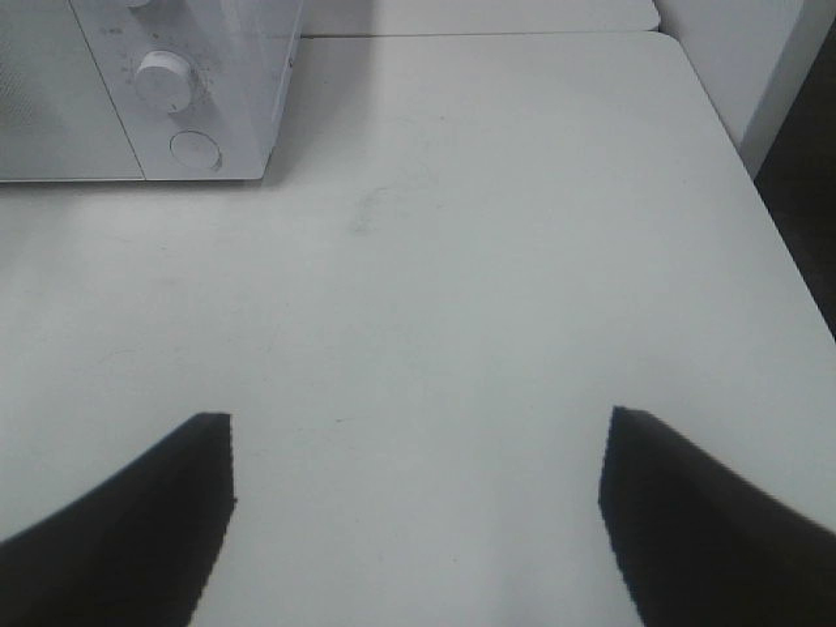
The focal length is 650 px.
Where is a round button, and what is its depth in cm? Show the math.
Position in the image: (166, 77)
Endpoints: (153, 107), (179, 56)
Size in pixels = √((179 - 153)² + (107 - 56)²) = 57 px
Physical size ≈ 4.1 cm
Distance from the camera = focal length × physical size / size in pixels = 650 × 4.1 / 57 = 46.8 cm
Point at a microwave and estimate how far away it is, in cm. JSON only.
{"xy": [123, 90], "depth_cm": 46.3}
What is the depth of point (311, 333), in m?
0.448
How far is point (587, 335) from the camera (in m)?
0.446
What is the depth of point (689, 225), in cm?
51.6
